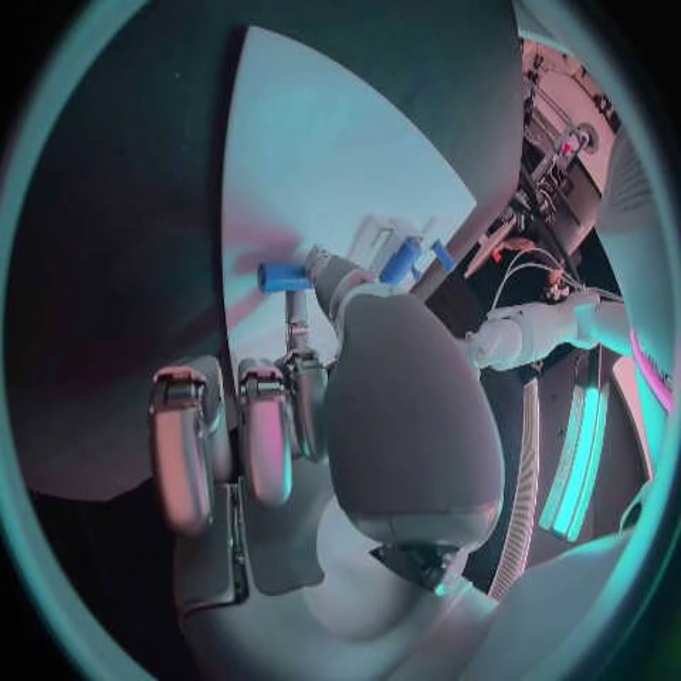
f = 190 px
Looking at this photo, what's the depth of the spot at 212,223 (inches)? Somewhere near 3.0 inches.
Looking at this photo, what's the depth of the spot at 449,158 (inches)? Somewhere near 5.2 inches.
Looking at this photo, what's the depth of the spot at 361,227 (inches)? Somewhere near 5.7 inches.
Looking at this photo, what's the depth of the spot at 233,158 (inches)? Somewhere near 2.3 inches.
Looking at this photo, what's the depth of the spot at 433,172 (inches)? Somewhere near 5.4 inches.
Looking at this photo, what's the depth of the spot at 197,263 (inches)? Somewhere near 3.3 inches.
